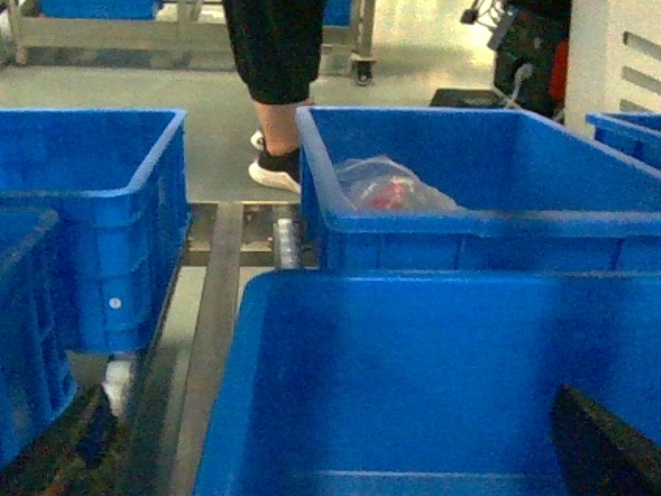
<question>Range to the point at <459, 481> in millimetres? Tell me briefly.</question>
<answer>Along the camera's viewing axis, the point at <459, 481> is 455 mm out.</answer>
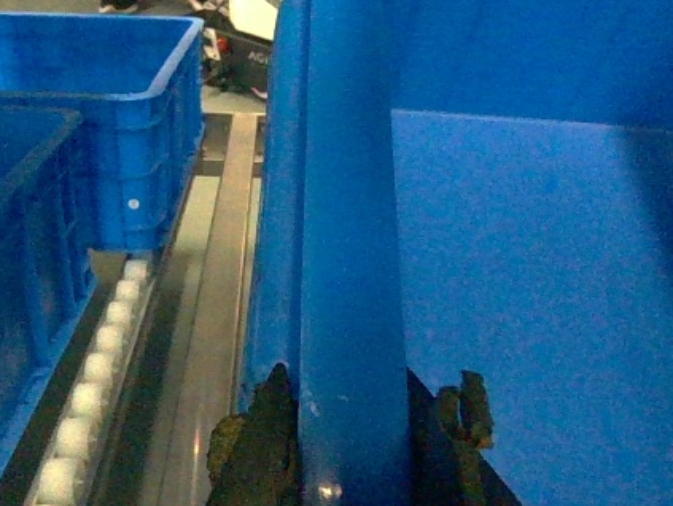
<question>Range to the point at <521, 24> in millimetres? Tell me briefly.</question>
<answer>Along the camera's viewing axis, the point at <521, 24> is 281 mm out.</answer>
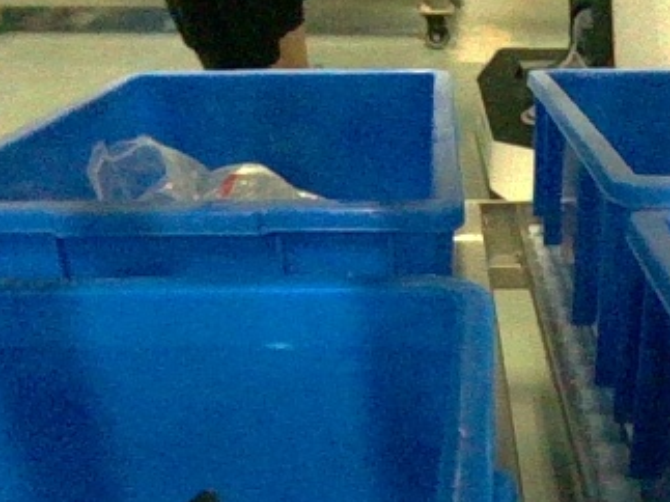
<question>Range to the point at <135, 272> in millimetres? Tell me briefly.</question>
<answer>Along the camera's viewing axis, the point at <135, 272> is 515 mm out.</answer>
